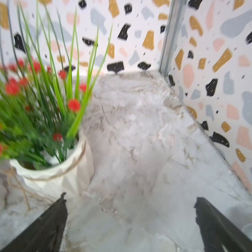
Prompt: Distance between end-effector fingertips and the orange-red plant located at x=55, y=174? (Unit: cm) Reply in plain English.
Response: My estimate: 11.0 centimeters.

